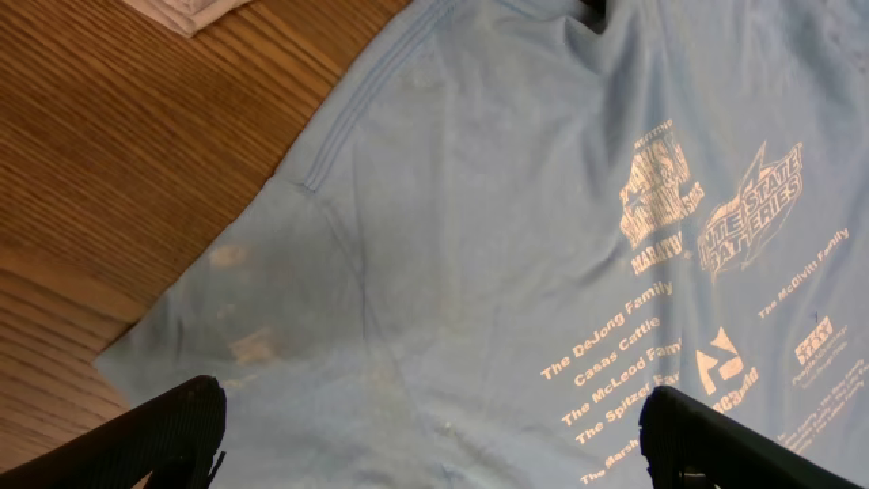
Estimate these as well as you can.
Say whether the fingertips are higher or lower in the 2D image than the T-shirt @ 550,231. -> In the 2D image, the fingertips appear lower than the T-shirt @ 550,231.
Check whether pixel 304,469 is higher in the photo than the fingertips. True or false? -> False.
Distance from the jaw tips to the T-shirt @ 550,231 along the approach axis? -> Around 17.9 cm forward.
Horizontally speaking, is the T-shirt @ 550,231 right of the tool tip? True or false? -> true
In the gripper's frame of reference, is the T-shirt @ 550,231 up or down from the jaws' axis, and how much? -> Move the gripper 4.1 cm down.
